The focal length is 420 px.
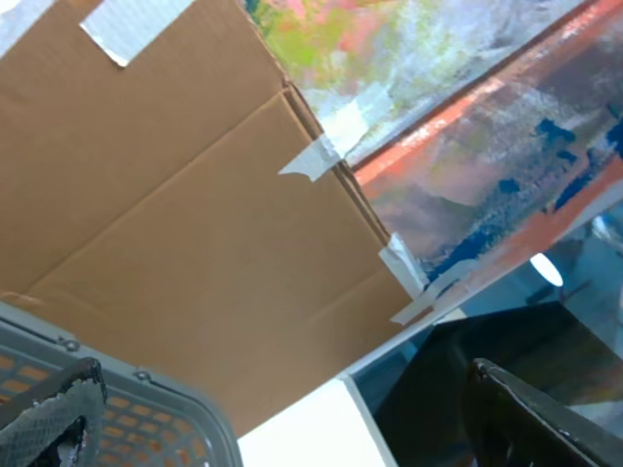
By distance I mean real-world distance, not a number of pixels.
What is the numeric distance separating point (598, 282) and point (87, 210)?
11.820ft

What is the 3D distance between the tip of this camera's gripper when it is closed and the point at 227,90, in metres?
0.399

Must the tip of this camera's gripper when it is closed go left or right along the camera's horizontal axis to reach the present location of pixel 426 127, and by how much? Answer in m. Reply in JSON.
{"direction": "right", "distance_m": 0.163}

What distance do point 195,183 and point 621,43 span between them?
2.051ft

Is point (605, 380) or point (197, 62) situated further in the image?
point (605, 380)

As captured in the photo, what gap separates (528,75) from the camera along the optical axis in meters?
0.598

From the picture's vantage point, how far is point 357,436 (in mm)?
863

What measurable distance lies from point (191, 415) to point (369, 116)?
45.0 centimetres

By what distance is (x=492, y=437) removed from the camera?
86mm

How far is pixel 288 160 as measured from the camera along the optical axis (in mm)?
523

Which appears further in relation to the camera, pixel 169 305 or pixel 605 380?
pixel 605 380

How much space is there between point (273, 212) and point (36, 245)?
0.287 m

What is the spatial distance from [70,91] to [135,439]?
0.424 m

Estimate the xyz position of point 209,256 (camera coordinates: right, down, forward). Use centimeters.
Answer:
(-14.1, 3.1, 57.1)

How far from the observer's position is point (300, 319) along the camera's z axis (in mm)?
739

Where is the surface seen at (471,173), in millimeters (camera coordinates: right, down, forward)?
(249, -94, 678)

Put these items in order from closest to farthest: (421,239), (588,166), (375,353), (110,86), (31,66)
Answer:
(31,66) < (110,86) < (421,239) < (588,166) < (375,353)

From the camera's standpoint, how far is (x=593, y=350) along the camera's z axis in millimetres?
800

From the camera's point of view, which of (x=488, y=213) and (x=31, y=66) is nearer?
(x=31, y=66)

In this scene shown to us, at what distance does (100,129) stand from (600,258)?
3511mm

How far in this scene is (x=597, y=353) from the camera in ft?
2.605

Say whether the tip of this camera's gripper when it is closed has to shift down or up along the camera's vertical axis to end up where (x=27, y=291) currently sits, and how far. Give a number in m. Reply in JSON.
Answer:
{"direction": "down", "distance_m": 0.038}

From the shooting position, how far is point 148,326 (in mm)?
611

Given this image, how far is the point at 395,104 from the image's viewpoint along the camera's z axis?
54.3 cm

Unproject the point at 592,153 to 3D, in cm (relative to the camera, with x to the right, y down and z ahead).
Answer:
(48.5, -13.8, 76.2)

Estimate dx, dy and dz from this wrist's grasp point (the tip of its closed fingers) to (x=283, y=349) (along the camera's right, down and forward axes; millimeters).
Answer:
(-45, 181, 683)

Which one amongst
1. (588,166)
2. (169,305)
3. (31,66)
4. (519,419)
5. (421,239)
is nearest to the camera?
(519,419)
